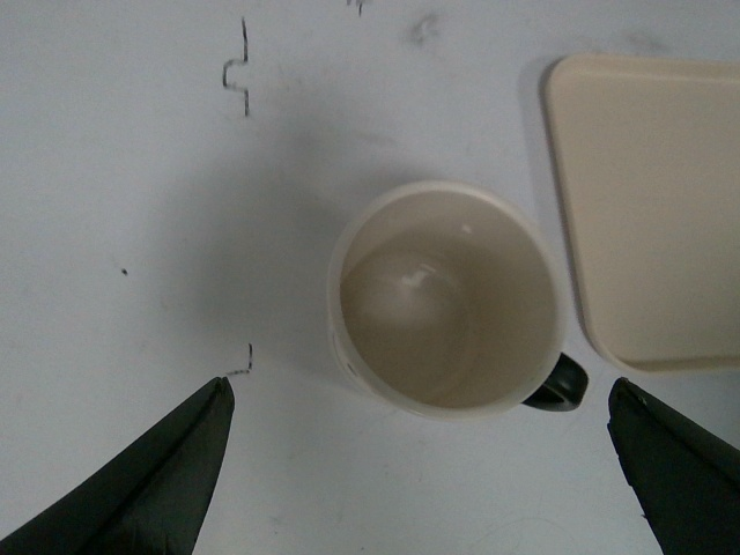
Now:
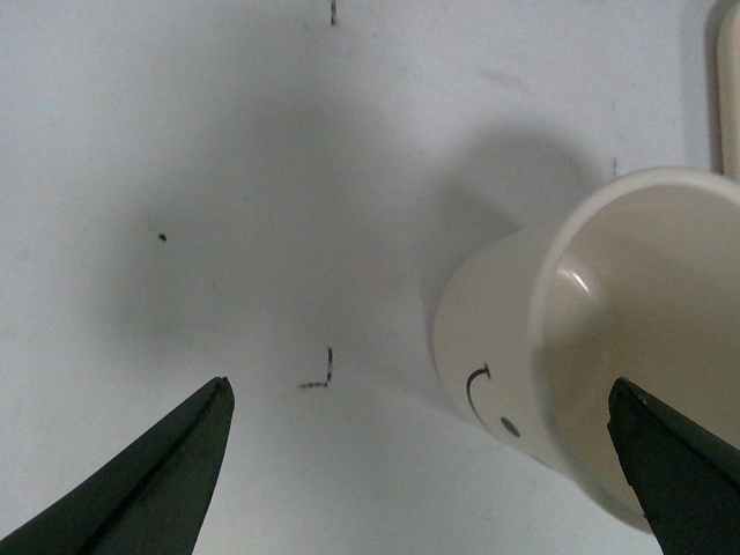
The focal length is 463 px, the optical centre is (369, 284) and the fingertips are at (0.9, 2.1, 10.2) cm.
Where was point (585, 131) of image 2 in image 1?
[446, 169]
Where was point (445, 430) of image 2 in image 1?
[345, 402]
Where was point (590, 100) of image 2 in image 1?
[448, 146]
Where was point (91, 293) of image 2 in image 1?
[73, 315]
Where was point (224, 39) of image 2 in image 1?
[168, 133]
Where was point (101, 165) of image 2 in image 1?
[80, 225]
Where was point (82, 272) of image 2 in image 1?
[66, 300]
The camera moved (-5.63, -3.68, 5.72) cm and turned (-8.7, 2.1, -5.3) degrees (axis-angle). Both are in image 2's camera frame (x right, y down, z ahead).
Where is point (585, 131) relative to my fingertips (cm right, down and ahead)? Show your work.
In image 1: (446, 169)
Lens distortion: small
Corrected for the turn = (446, 169) rotated by (8.7, -2.1, 5.3) degrees = (446, 99)
Shift in x = 446 - 585 = -139 px
Pixels from centre = 446 - 369 = 77 px
Depth = (focal length × move right - pixels from centre × move ahead) / shift = (463 × (-5.63) - 77 × 5.72) / (-139) = (-2606.69 - 440.44) / (-139) = -3047.13 / (-139) = 21.9 cm
Right of the camera = (x - centre x) × depth / focal length = (585 - 369) × 21.9 / 463 = 10.2 cm
Down from the camera = (y - centre y) × depth / focal length = (131 - 284) × 21.9 / 463 = -7.2 cm
From the fingertips = (right, down, depth) - fingertips = (10.2, -7.2, 21.9) - (0.9, 2.1, 10.2) = (9.3, -9.3, 11.7) cm
If I closed now, would that point be between the fingertips? no
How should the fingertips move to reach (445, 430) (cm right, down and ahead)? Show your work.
In image 1: (345, 402)
Lens distortion: small
Corrected for the turn = (345, 402) rotated by (8.7, -2.1, 5.3) degrees = (321, 326)
Shift in x = 321 - 445 = -124 px
Pixels from centre = 321 - 369 = -48 px
Depth = (focal length × move right - pixels from centre × move ahead) / shift = (463 × (-5.63) - (-48) × 5.72) / (-124) = (-2606.69 - (-274.56)) / (-124) = -2332.13 / (-124) = 18.8 cm
Right of the camera = (x - centre x) × depth / focal length = (445 - 369) × 18.8 / 463 = 3.1 cm
Down from the camera = (y - centre y) × depth / focal length = (430 - 284) × 18.8 / 463 = 5.9 cm
From the fingertips = (right, down, depth) - fingertips = (3.1, 5.9, 18.8) - (0.9, 2.1, 10.2) = (2.2, 3.8, 8.6) cm
If I closed now, would that point be between the fingertips? no
